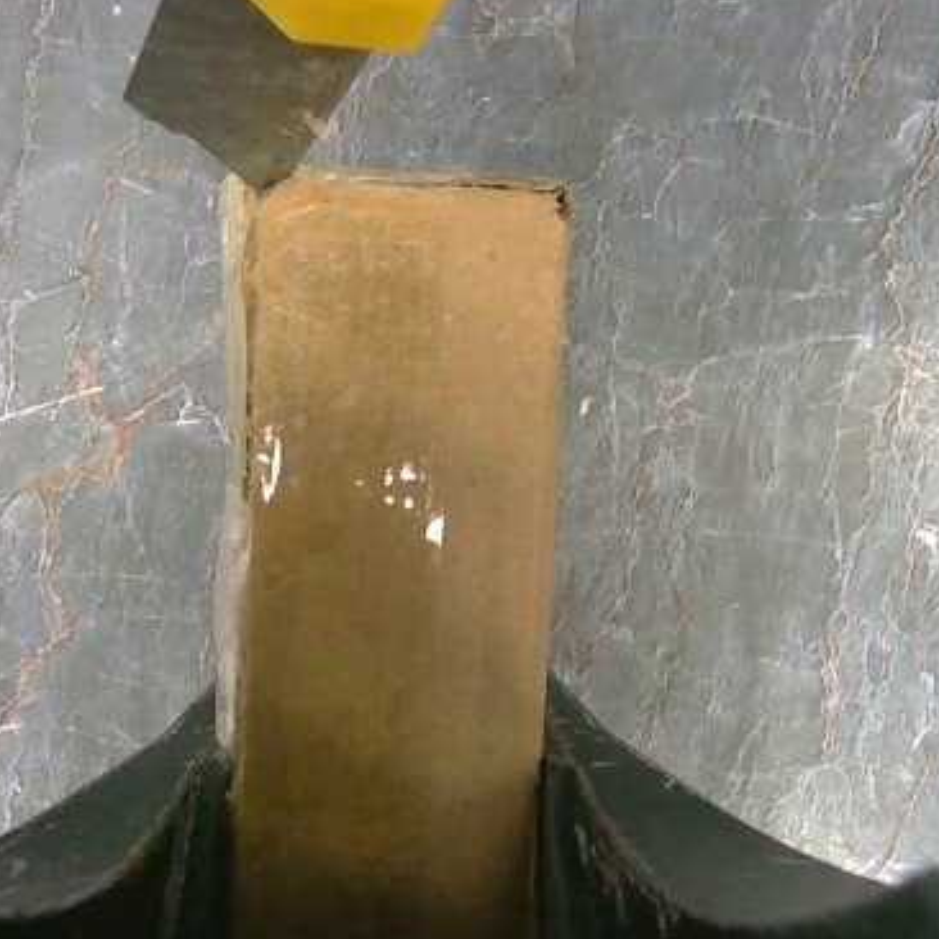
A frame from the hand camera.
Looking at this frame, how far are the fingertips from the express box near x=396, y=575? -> 55 mm from the fingertips.
